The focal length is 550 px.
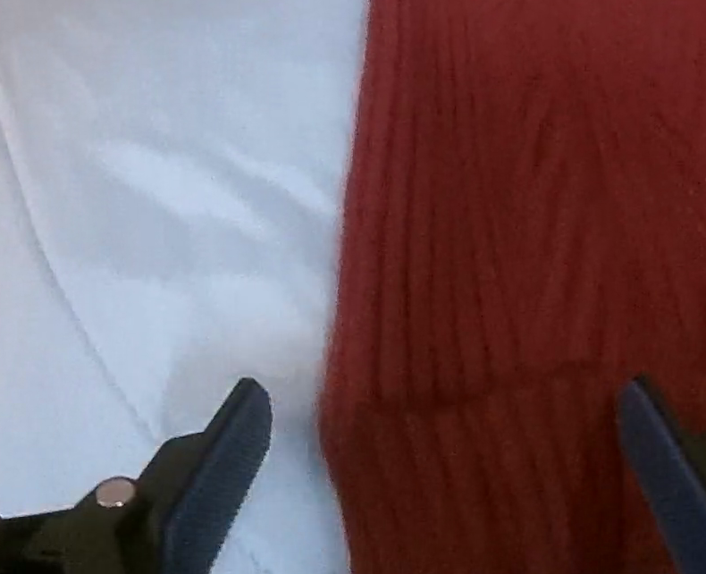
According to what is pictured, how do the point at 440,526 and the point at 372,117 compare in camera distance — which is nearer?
the point at 440,526

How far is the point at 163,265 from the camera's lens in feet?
0.53

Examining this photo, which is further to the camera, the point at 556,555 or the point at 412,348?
the point at 412,348

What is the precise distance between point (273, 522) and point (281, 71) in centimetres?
15.8

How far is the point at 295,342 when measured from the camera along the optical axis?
14.6 cm

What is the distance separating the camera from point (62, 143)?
19.1cm

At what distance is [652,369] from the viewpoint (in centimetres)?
12.0

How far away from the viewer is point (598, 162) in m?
0.15

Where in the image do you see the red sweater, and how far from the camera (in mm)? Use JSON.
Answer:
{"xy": [620, 147], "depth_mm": 156}

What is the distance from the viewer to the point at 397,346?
0.13 metres

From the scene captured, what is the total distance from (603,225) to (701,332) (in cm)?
4.1

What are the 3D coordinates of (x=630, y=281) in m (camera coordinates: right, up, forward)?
(0.073, 0.001, 0.132)

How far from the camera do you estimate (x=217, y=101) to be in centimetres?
19.4

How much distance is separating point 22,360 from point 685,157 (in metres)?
0.22

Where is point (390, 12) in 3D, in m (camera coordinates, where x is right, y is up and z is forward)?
(0.012, 0.104, 0.190)

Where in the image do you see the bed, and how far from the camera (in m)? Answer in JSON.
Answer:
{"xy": [39, 182], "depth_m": 0.182}

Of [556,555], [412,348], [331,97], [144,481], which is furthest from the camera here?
[331,97]

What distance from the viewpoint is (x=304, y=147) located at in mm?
179

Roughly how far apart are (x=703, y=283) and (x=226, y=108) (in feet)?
0.56
